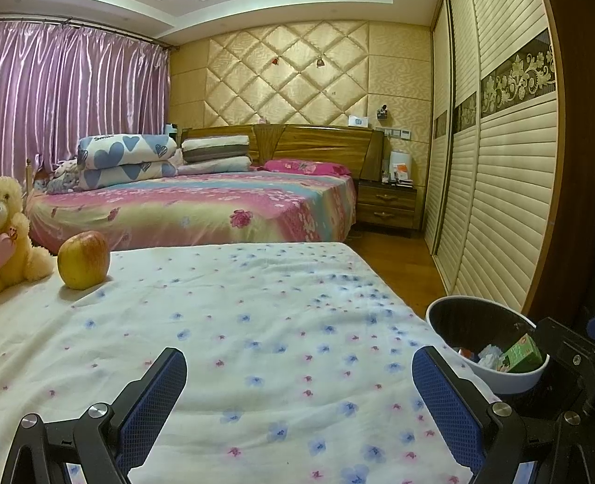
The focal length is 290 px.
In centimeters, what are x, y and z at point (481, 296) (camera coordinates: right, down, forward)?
(69.6, 19.1, 91.8)

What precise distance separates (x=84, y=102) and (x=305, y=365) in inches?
114.62

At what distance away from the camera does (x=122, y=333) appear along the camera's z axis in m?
0.227

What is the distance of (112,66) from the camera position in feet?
6.706

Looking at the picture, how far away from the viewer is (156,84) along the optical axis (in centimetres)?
274.3

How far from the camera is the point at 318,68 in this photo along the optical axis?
2405mm

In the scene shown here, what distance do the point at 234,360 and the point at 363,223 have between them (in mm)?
2299

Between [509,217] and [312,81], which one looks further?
[312,81]

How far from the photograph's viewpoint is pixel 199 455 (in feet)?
0.389

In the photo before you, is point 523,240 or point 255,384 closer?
point 255,384

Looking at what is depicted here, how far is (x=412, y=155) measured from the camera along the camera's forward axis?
2337mm

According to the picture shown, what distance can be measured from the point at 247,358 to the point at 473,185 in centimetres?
127.1

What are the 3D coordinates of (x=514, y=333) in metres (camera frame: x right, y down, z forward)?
(0.309, 0.123, 0.310)

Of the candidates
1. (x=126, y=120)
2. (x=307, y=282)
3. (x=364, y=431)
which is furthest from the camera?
(x=126, y=120)

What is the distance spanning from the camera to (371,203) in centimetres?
233.5

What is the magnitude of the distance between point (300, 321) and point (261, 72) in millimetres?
2968

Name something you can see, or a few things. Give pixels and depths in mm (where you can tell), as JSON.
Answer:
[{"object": "bed", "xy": [202, 210], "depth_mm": 780}, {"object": "louvered wardrobe", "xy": [495, 183], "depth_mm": 841}, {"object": "flowered table cover", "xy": [249, 346], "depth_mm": 230}, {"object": "teddy bear", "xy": [2, 238]}, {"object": "apple", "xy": [83, 259], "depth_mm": 311}, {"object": "white-rimmed trash bin", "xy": [523, 376]}]

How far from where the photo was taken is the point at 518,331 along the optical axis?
0.306m
